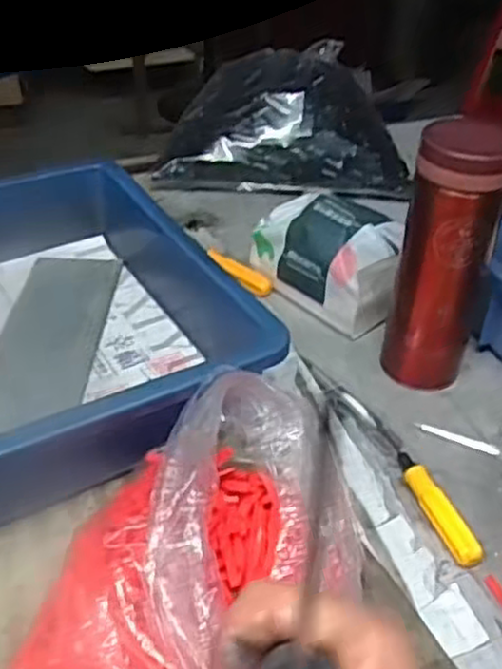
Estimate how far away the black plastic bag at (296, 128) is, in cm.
78.2
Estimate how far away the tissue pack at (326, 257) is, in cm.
60.9
